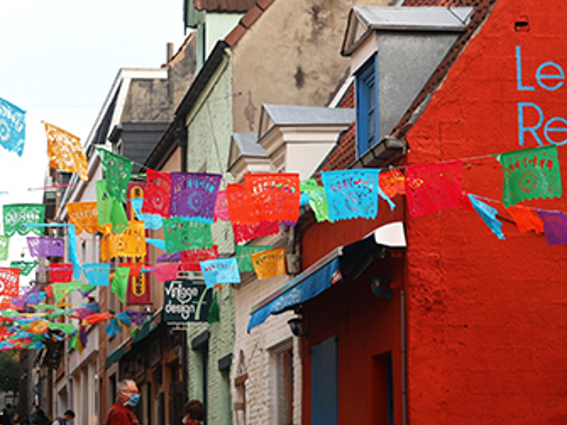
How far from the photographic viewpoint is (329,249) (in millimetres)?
17114

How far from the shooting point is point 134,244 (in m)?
19.7

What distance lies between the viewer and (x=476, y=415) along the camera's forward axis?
13930 millimetres

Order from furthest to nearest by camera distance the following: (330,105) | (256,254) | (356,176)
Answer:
1. (330,105)
2. (256,254)
3. (356,176)

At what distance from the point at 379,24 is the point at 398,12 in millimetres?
419

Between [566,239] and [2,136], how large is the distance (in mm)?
5470

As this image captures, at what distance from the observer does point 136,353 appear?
3411cm

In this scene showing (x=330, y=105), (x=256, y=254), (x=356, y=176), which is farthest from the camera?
(x=330, y=105)

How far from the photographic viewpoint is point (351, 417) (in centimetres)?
1603

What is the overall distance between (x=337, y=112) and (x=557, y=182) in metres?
6.36

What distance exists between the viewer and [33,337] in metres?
46.2

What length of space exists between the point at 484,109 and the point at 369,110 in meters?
1.95

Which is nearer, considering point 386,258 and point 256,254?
point 386,258

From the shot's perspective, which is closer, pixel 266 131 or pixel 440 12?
pixel 440 12

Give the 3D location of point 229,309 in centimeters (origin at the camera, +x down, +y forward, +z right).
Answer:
(154, 2384, -86)

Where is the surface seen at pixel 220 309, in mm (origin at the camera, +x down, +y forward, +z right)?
(1580, 24505, -1026)

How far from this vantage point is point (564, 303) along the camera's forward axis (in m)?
14.2

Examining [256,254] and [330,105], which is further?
[330,105]

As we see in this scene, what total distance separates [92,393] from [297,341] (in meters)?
28.2

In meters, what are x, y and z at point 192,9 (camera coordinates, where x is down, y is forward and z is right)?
(-3.78, 27.78, -1.70)

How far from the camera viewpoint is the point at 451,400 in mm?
13895

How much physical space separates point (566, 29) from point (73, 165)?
5.60m

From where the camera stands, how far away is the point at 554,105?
14.6 metres
